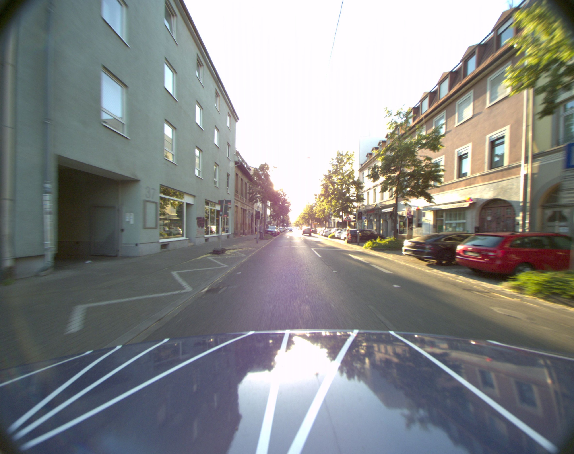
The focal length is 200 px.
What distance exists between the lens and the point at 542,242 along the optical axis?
20.1ft

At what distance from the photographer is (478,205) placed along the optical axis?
13.5 meters

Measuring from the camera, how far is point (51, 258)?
5313 millimetres

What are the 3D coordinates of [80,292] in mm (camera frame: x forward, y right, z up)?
(4746, -4889, -1473)

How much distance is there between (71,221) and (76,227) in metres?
0.34

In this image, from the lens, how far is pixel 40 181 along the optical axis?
16.5ft

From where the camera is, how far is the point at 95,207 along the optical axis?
8.32 metres

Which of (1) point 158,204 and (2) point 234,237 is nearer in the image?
(1) point 158,204

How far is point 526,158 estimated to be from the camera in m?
10.8

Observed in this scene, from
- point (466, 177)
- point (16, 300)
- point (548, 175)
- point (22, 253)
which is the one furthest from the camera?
point (466, 177)

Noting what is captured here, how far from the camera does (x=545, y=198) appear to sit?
10.2 m

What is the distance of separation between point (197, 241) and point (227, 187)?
7968 millimetres

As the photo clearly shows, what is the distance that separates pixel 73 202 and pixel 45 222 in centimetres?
450

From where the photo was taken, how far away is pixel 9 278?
455 centimetres

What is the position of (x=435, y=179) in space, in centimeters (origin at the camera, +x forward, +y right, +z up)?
(1373, 1006, 340)

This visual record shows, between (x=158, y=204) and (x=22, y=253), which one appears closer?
(x=22, y=253)

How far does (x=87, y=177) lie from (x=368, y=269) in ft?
39.7

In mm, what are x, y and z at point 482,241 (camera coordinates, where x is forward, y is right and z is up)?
(6930, 6689, -404)

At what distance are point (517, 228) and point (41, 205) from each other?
19803 mm

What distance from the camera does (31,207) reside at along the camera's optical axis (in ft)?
16.1

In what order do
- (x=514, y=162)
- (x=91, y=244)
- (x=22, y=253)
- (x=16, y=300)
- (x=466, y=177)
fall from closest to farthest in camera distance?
(x=16, y=300) < (x=22, y=253) < (x=91, y=244) < (x=514, y=162) < (x=466, y=177)

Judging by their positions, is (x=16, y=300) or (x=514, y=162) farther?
(x=514, y=162)

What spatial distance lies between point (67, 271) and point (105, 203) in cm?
312
